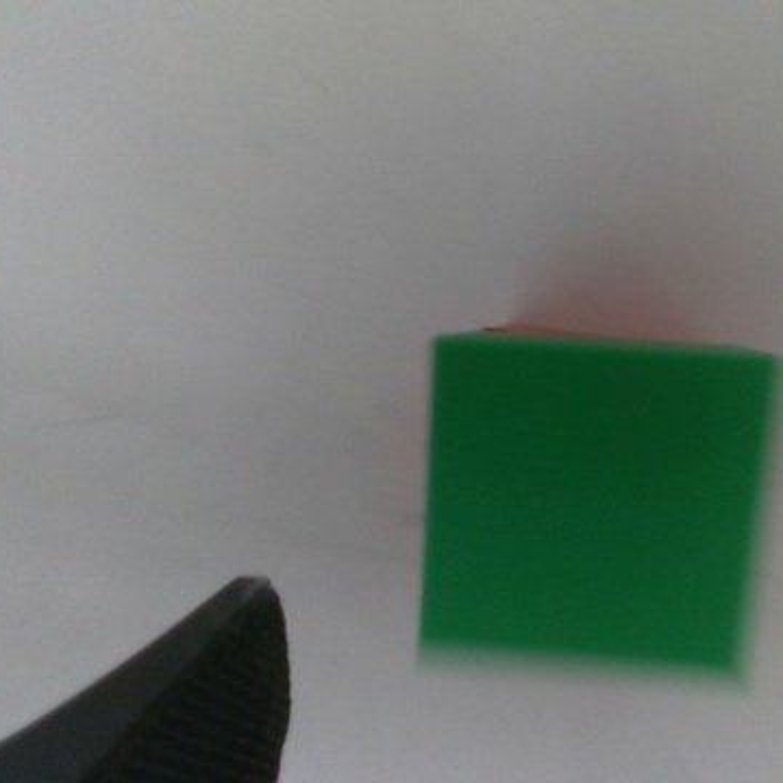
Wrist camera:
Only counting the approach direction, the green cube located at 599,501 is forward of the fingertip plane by 4.3 cm.
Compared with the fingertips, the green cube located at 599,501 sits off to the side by 0.5 cm to the right.
